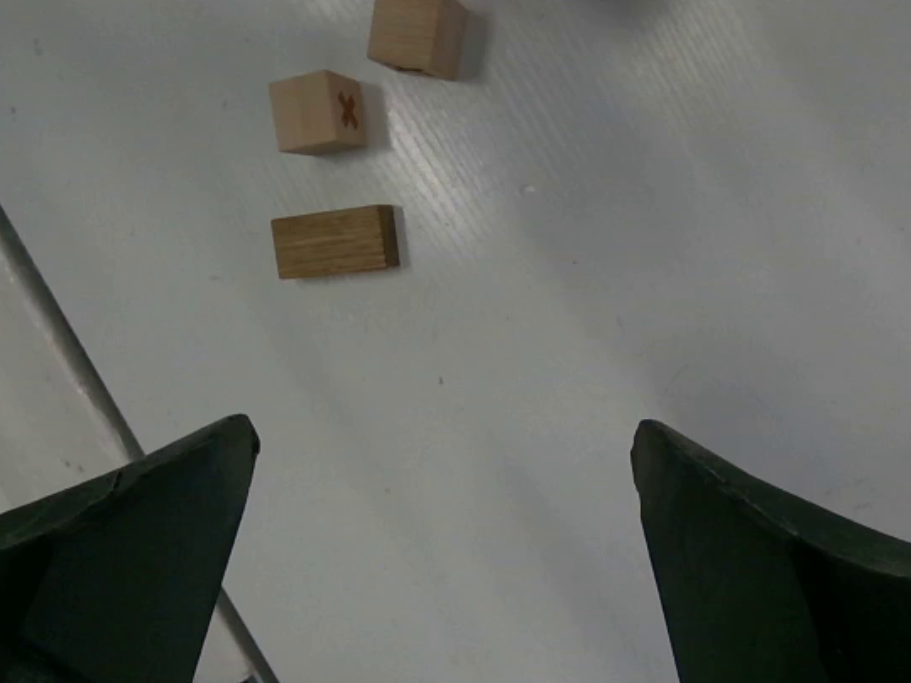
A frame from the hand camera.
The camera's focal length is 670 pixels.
camera range to the block at (343, 242) = 31 cm.
the block at (343, 242) width, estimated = 3 cm.
